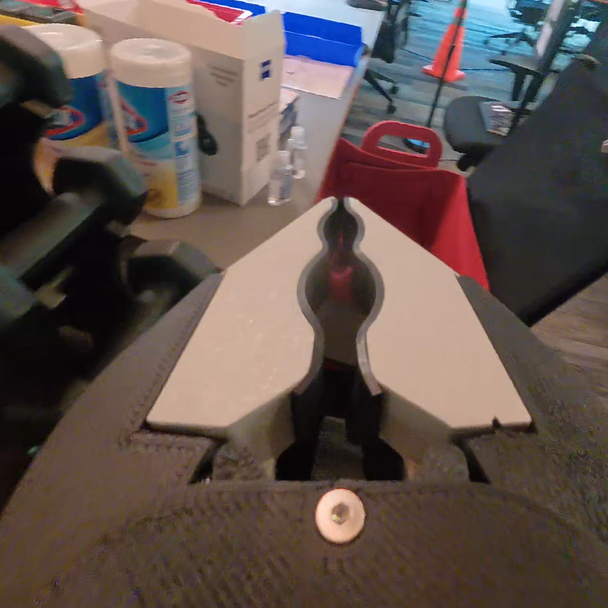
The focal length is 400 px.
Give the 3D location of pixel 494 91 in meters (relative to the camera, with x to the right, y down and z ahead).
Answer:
(1.680, -1.874, 3.145)

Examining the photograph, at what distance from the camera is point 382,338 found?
81mm

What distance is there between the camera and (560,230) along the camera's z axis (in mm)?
537

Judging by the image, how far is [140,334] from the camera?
0.340 m

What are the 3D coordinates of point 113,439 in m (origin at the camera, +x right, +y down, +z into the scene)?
(-0.029, 0.020, 0.070)

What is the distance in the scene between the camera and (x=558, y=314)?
5.149 ft

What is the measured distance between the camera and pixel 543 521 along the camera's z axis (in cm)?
5.2

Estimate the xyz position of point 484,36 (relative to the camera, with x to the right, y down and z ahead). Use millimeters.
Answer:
(2222, -3282, 4290)

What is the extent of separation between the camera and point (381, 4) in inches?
66.42

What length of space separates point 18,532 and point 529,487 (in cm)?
6.8

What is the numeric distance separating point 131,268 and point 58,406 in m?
0.130

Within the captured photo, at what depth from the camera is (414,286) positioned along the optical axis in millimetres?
91

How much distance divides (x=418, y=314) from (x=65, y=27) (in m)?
0.563

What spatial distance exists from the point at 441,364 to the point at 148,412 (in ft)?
0.167

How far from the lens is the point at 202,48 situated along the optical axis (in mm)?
449

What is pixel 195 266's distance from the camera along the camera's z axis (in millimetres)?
369
